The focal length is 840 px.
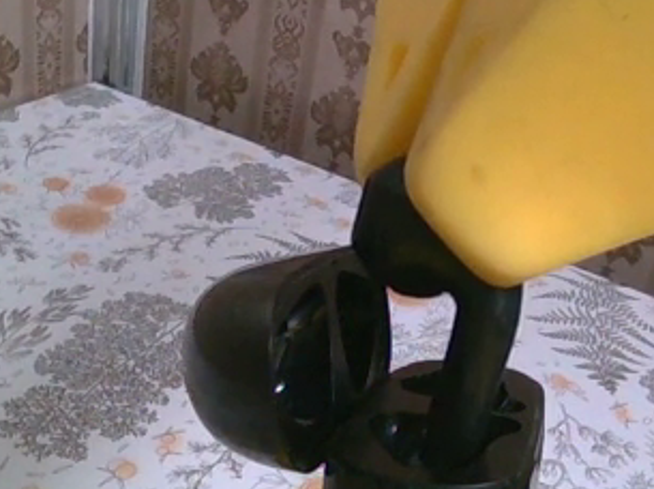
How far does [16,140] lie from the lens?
2.323 ft

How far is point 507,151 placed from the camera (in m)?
0.072

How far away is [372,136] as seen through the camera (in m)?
0.089

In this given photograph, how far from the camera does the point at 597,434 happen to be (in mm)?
496

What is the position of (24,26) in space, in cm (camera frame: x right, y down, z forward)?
(-27.6, -20.0, 79.5)

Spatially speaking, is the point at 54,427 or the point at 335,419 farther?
the point at 54,427

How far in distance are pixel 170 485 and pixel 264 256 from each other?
0.760 feet

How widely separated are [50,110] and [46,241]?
0.225 meters

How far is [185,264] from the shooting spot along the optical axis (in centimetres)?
58.8

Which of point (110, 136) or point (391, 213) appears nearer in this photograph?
point (391, 213)

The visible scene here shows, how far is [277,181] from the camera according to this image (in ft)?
2.386

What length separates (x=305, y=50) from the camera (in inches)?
31.53

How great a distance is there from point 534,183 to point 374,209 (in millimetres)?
18

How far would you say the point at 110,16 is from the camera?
0.862 metres

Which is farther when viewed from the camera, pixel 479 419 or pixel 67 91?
pixel 67 91

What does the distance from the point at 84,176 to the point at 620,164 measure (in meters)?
0.641

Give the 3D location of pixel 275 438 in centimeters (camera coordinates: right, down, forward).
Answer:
(-0.5, 1.8, 7.7)

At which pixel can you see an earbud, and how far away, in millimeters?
(462, 363), 84 millimeters
